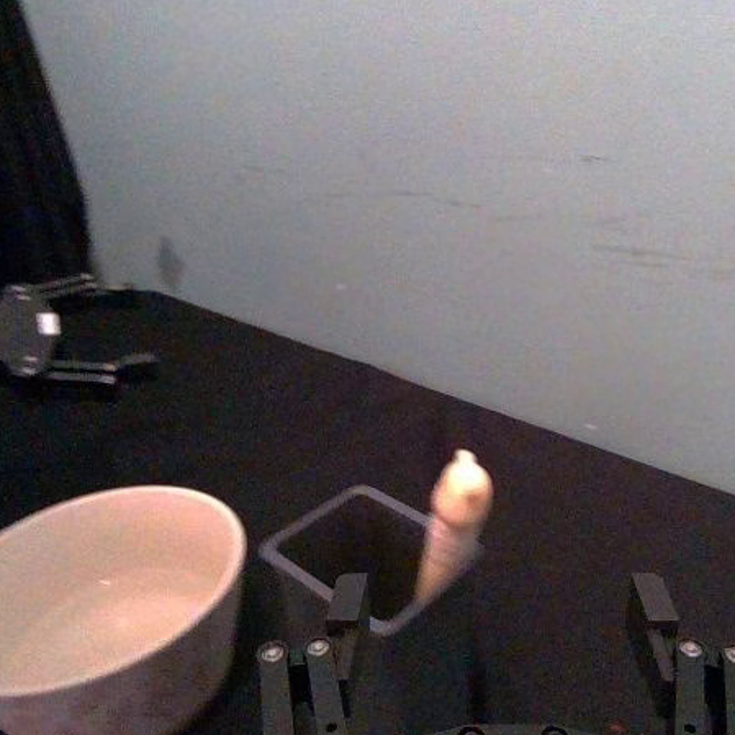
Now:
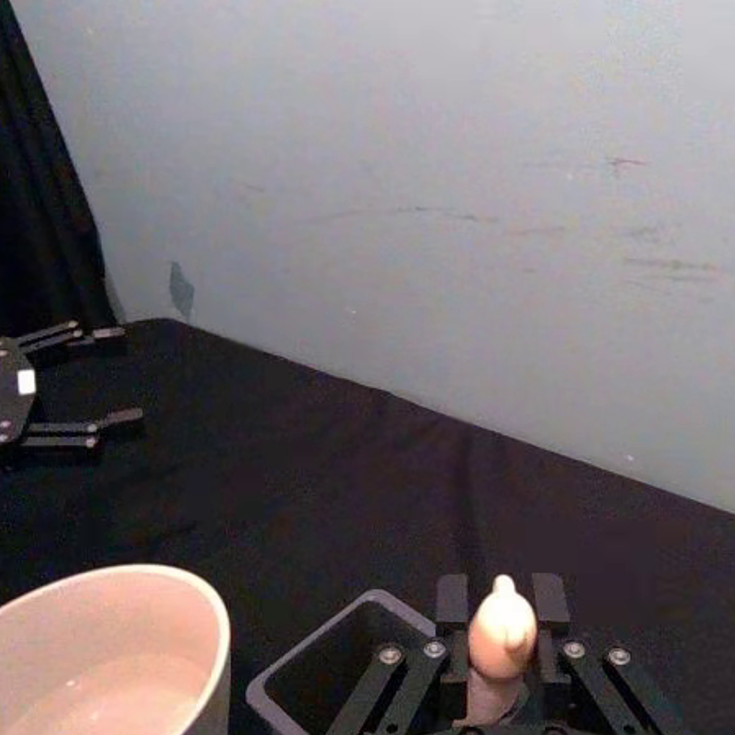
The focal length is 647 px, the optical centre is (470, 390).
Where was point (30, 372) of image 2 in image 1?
[51, 315]
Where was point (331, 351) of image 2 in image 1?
[316, 325]
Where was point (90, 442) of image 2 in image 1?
[110, 380]
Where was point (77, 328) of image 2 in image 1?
[92, 280]
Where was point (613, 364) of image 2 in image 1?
[579, 340]
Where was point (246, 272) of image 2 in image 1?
[237, 248]
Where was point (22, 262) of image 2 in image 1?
[8, 229]
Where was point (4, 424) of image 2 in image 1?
[29, 359]
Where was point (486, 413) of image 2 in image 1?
[462, 385]
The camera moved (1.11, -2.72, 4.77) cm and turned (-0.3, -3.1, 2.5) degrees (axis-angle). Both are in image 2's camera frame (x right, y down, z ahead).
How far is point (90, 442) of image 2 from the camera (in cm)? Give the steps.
In image 1: (110, 380)
Lens distortion: small
With the camera's turn undone = (110, 380) rotated by (0.3, 3.1, -2.5) degrees = (154, 391)
Parallax in x = 154 − 90 = 64 px
Pixels from centre = 154 − 470 = -316 px
Depth = (focal length × move right − pixels from centre × move ahead) / parallax = (647 × 1.11 − (-316) × 4.77) / 64 = (718.17 − (-1507.32)) / 64 = 2225.49 / 64 = 34.8 cm
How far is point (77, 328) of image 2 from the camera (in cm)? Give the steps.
In image 1: (92, 280)
Lens distortion: small
With the camera's turn undone = (92, 280) rotated by (0.3, 3.1, -2.5) degrees = (133, 295)
Parallax in x = 133 − 77 = 56 px
Pixels from centre = 133 − 470 = -337 px
Depth = (focal length × move right − pixels from centre × move ahead) / parallax = (647 × 1.11 − (-337) × 4.77) / 56 = (718.17 − (-1607.49)) / 56 = 2325.66 / 56 = 41.5 cm
